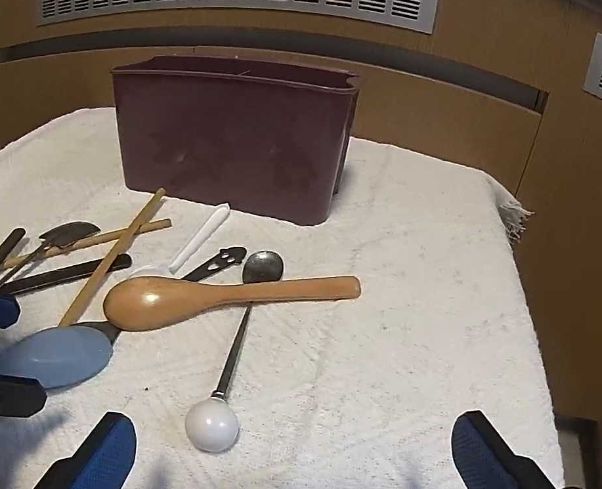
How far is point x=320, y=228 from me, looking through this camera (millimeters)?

300

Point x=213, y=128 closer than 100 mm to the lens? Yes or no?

No.

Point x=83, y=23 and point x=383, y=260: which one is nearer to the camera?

point x=383, y=260

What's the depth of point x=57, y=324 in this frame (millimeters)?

195

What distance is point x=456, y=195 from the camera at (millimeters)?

383

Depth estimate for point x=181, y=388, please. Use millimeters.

174

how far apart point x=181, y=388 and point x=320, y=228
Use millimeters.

164

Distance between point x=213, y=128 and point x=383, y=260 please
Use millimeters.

153

